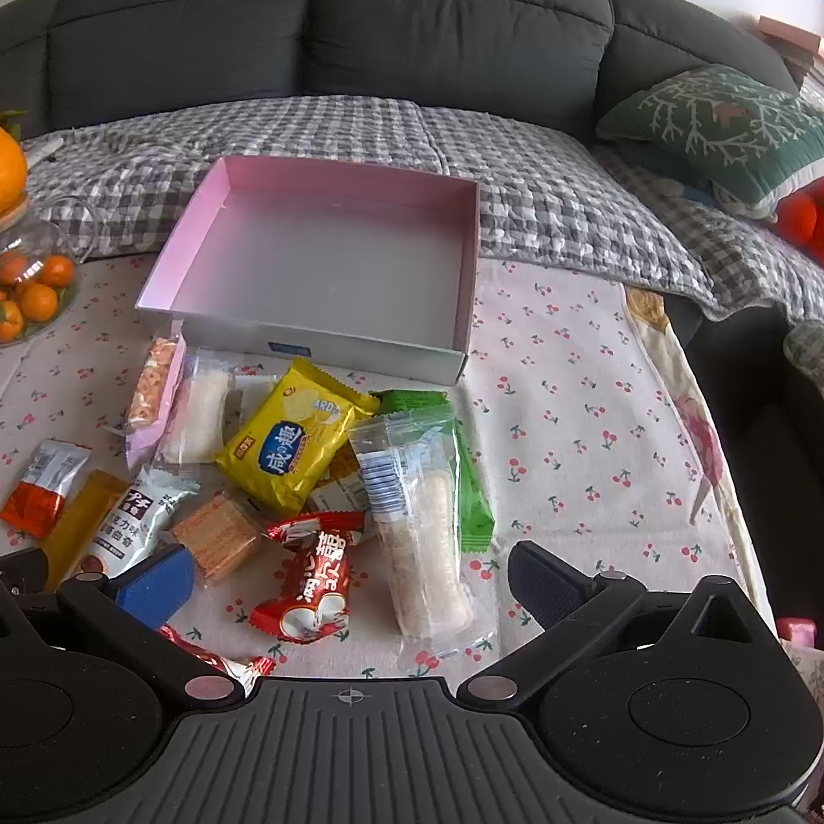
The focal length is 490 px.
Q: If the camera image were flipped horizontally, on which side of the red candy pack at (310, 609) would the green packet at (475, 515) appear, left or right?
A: Left
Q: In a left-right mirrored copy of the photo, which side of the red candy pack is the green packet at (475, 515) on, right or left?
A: Left
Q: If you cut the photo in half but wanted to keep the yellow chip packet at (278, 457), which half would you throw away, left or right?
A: Right
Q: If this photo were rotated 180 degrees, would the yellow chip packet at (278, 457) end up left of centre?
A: No
